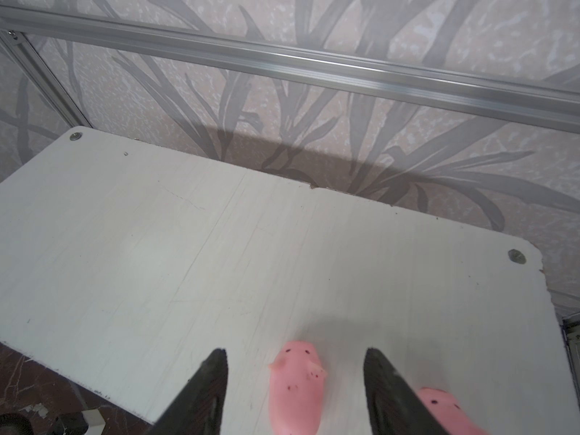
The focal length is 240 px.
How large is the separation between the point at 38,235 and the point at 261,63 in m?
0.302

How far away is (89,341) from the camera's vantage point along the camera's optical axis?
0.171 meters

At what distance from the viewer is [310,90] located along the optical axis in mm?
370

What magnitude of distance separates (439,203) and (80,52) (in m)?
0.723

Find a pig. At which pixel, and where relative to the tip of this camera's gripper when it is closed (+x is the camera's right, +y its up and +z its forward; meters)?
[296,384], offset (0.004, -0.033, 0.037)

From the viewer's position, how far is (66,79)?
1.808 ft

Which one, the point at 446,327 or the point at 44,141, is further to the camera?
the point at 44,141

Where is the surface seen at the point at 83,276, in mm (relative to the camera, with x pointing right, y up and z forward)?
(-165, -44, 197)

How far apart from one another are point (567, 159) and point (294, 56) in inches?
14.50

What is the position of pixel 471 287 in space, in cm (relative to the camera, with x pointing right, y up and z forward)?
(13.5, -4.9, 18.1)

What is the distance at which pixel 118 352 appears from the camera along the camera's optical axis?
0.545ft

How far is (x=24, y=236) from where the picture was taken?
22.0 cm

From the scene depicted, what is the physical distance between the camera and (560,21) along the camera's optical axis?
0.228 meters

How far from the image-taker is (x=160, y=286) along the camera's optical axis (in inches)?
7.50

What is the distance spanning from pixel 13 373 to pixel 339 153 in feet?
2.411

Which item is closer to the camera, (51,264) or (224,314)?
(224,314)

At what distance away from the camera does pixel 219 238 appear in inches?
8.37

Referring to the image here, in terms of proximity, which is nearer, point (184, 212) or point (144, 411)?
point (144, 411)
